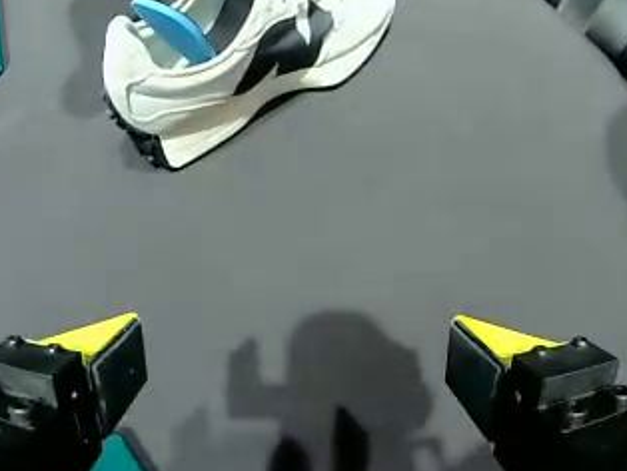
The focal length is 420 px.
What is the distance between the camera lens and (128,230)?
30.8cm

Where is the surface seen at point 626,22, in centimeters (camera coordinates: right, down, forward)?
(60.0, -37.5, 56.1)

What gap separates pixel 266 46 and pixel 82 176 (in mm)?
192

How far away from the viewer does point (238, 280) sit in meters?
0.299

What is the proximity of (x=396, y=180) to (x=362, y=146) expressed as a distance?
0.131 feet

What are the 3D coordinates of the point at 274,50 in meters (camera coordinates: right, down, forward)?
(-0.028, -0.132, 0.282)

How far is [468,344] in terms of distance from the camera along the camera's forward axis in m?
0.092

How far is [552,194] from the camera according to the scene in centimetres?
32.5

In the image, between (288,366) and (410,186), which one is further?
(410,186)

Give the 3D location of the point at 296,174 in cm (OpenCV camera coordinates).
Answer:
(-1.3, -4.7, 32.7)

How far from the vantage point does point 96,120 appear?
33.9 centimetres

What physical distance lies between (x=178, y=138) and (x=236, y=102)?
53 millimetres

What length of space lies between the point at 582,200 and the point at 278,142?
0.274 metres

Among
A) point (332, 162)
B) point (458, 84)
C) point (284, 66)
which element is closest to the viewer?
point (284, 66)

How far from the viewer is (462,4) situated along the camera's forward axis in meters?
0.399

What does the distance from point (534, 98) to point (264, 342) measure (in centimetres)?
33.0

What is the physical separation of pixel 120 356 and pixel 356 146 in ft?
0.908

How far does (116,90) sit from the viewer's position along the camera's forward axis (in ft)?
0.829

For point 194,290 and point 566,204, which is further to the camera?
point 566,204

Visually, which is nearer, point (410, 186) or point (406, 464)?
point (406, 464)

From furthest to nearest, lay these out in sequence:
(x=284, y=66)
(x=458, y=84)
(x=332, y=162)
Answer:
(x=458, y=84) → (x=332, y=162) → (x=284, y=66)

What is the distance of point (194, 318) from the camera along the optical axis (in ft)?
0.948

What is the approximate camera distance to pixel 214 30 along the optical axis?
11.89 inches
